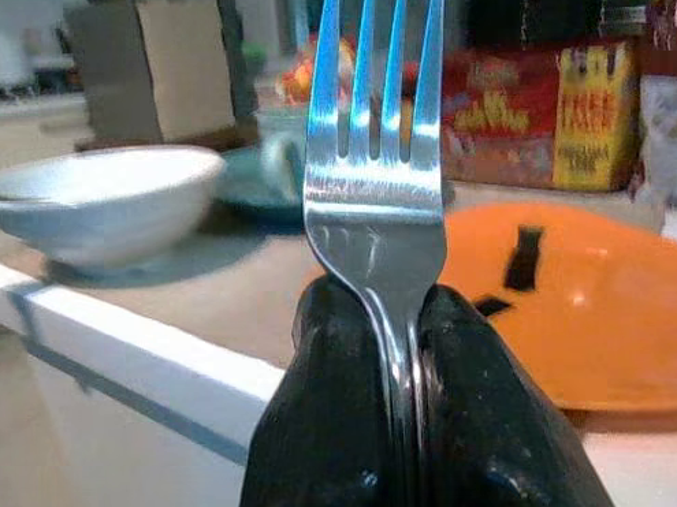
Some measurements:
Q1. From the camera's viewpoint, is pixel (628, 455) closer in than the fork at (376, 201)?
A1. No.

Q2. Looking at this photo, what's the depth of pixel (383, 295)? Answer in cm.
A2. Pixel (383, 295) sits about 9.0 cm away.

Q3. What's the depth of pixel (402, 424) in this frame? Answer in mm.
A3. About 70 mm from the camera.

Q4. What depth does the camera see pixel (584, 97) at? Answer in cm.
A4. Approximately 44.2 cm.

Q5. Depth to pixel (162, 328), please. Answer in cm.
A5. 29.4 cm, roughly.

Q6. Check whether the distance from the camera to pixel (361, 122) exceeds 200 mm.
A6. No.

